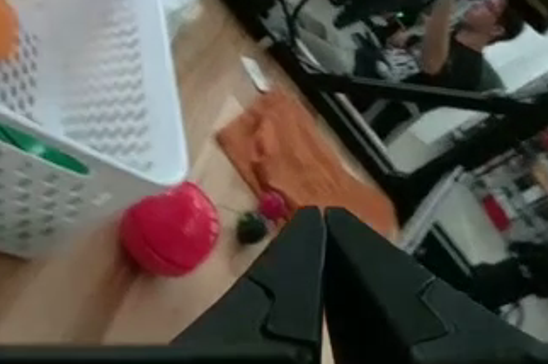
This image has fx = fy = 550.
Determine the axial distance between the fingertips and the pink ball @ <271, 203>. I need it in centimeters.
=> Estimated 32.8 centimeters.
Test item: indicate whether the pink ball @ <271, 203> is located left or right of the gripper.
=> Looks like left.
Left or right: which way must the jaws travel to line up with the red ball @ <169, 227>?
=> Left, judging by the image.
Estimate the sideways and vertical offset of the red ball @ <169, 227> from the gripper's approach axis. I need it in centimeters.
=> To center the red ball @ <169, 227> on the tool axis, the gripper moves 7.1 centimeters to the left and 9.0 centimeters down.
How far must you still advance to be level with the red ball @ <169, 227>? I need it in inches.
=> I'd say 6.5 inches.
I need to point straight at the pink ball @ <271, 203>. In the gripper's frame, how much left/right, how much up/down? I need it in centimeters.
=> You'd move 2.0 centimeters to the left and 15.6 centimeters down.
